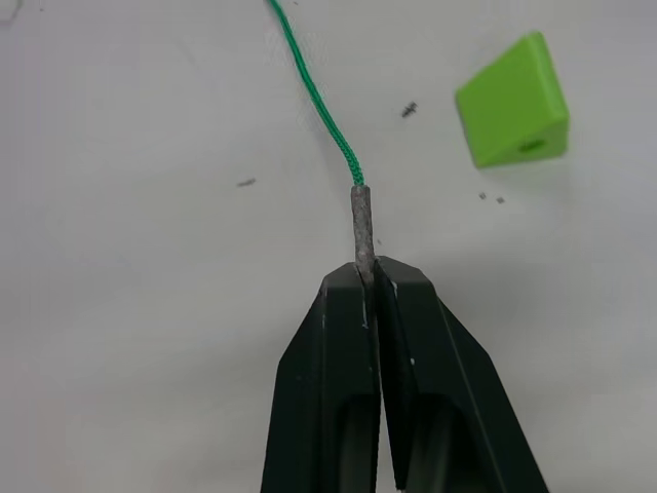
Q: Tell me if the lime block would slide into a 70 mm opening without touching the sides.
A: Yes.
